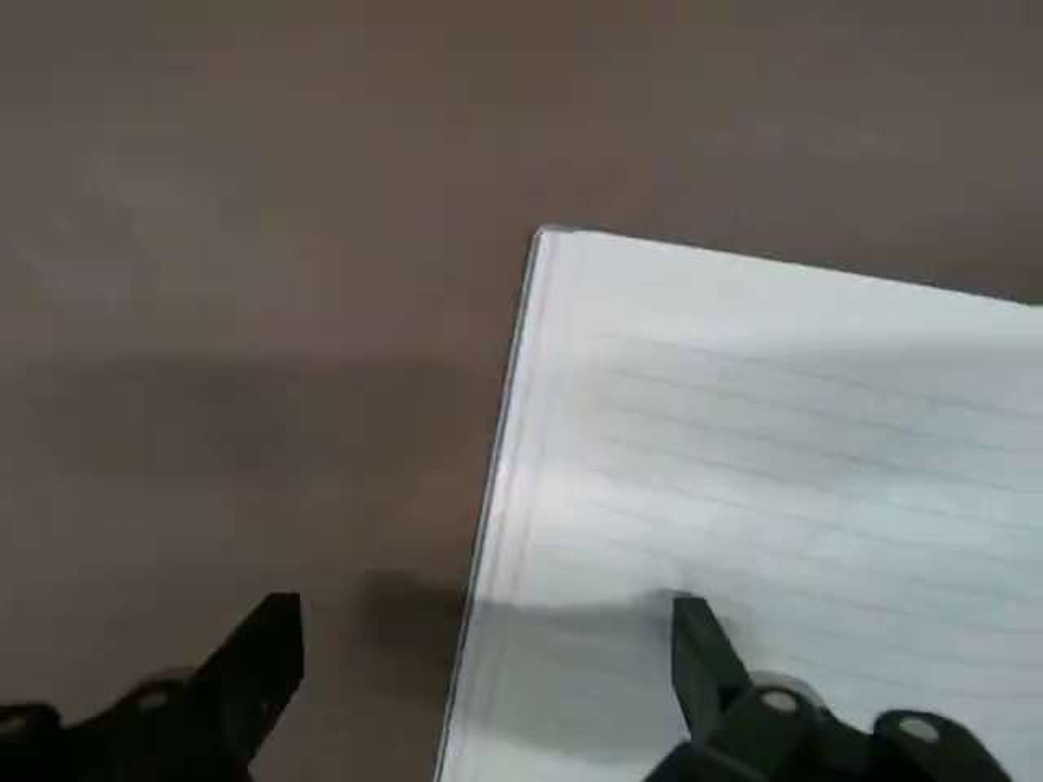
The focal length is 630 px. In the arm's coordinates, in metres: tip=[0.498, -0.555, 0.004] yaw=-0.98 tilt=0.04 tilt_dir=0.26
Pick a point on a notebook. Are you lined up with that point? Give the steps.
Notebook: at (799, 447)
Where the gripper would land: (491, 598)
Offset right in the picture ≈ 0.074 m
Offset up in the picture ≈ 0.039 m
Picture right, in the arm's axes = (cos(yaw), sin(yaw)) = (cos(-0.98), sin(-0.98)) = (0.557, -0.830)
Picture up, in the arm's axes = (-sin(yaw), cos(yaw)) = (0.830, 0.557)
Move = offset right × picture right + offset up × picture up = 0.074 × (0.557, -0.830) + 0.039 × (0.830, 0.557) = (0.074, -0.040) m
Target = tip + move = (0.498, -0.555) + (0.074, -0.040) = (0.572, -0.595) m
Length of the move = √(0.074² + (-0.040)²) = 0.084 m
Lined up (within 0.02 m)? 0.084 ≥ 0.02, so no
